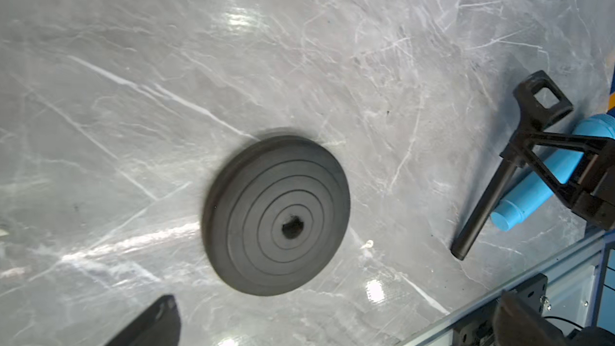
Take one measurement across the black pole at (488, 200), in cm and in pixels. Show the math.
Real span: about 12.2 cm
Edges: (455, 256), (515, 158)
Apparent span = sqrt((515 - 455)^2 + (256 - 158)^2) = 115 px
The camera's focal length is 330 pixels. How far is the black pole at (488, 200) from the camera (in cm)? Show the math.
Depth = focal length * real span / apparent span = 330 * 12.2 / 115 = 35.0 cm
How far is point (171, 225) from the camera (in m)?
0.211
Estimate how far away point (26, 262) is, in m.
0.175
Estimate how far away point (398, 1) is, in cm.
27.1
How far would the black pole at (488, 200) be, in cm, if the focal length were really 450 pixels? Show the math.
Depth = focal length * real span / apparent span = 450 * 12.2 / 115 = 47.7 cm
